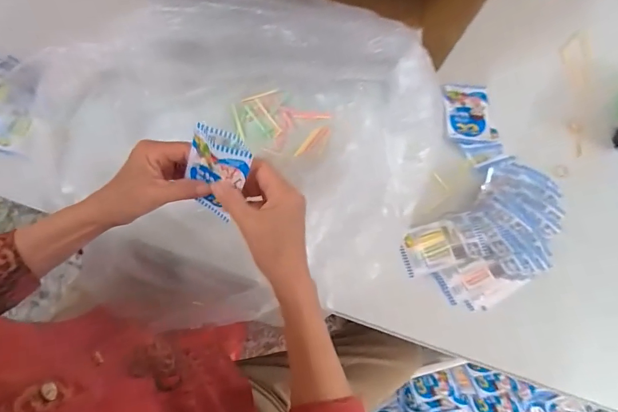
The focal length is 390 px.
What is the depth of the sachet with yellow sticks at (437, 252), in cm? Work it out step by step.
Edges: (402, 258), (460, 238)
True size: about 8.3 cm
Size in pixels = sqrt((460 - 402)^2 + (258 - 238)^2) = 61 px
Depth = focal length * true size / size in pixels = 390 * 8.3 / 61 = 53.1 cm
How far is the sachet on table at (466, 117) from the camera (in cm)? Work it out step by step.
Edges: (470, 85), (470, 142)
True size: about 8.7 cm
Size in pixels = 142 - 85 = 57 px
Depth = focal length * true size / size in pixels = 390 * 8.7 / 57 = 59.5 cm
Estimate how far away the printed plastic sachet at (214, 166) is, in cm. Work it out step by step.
Edges: (228, 131), (203, 206)
True size: about 7.8 cm
Size in pixels = sqrt((228 - 203)^2 + (206 - 131)^2) = 79 px
Depth = focal length * true size / size in pixels = 390 * 7.8 / 79 = 38.5 cm
